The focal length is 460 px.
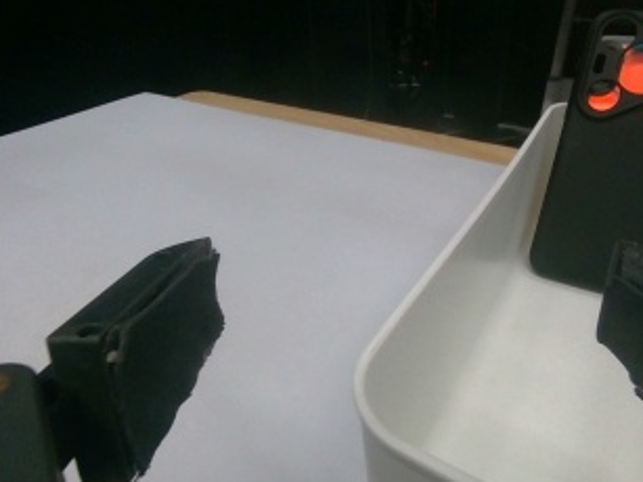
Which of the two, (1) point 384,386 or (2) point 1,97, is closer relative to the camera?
(1) point 384,386

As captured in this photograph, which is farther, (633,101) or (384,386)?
(633,101)

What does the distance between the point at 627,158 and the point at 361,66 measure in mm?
1393

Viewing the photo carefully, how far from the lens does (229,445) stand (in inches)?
8.13

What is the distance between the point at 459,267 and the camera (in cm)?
17.3

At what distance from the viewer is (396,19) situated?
1900mm

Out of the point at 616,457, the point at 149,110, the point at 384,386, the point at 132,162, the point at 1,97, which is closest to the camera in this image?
the point at 384,386

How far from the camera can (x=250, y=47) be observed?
1.629m

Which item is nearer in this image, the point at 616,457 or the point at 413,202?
the point at 616,457

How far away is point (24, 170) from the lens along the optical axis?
0.472m

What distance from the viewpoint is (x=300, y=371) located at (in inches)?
9.33

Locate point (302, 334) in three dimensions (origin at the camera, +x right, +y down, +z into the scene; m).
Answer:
(-0.010, 0.053, 0.259)

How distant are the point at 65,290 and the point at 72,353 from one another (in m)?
0.277

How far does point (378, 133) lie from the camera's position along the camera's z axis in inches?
21.98

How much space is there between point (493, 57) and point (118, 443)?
183.0cm

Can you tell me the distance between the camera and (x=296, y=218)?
364 millimetres

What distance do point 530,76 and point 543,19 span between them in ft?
0.760

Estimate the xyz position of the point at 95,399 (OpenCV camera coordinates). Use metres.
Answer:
(-0.031, 0.022, 0.066)

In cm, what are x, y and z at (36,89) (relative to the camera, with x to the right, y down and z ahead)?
(-67.0, -36.0, 113.0)

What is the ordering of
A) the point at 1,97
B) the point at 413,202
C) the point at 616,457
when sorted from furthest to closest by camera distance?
1. the point at 1,97
2. the point at 413,202
3. the point at 616,457

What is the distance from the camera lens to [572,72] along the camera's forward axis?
149.0 cm

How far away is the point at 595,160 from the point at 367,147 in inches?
10.01

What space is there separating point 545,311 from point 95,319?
0.251 metres
